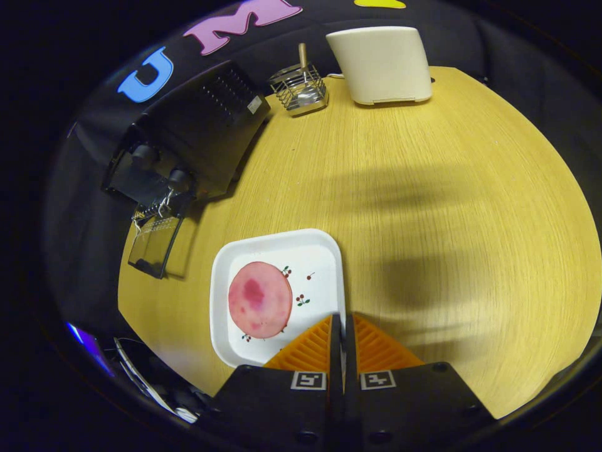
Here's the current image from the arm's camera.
How far does the point at (358, 314) lie from the point of view of this shot, in cm? Answer in JSON. Answer: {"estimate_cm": 14.8}
which one is more distant the point at (199, 280) or the point at (223, 368)
Answer in JSON. Answer: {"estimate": "point at (199, 280)"}
Who's farther from the camera here, the point at (354, 295) or the point at (360, 205)? Answer in JSON. Answer: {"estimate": "point at (360, 205)"}
Checking: how far is the point at (192, 121) from my camera right now, in cm? Answer in JSON. Answer: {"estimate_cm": 20.4}
dist the point at (358, 314) to the point at (192, 121), in cm? Answer in JSON. Answer: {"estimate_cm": 30.9}
How far off is the point at (282, 172) from whoever took this picture, in cm? Answer in JSON. Answer: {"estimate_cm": 27.0}
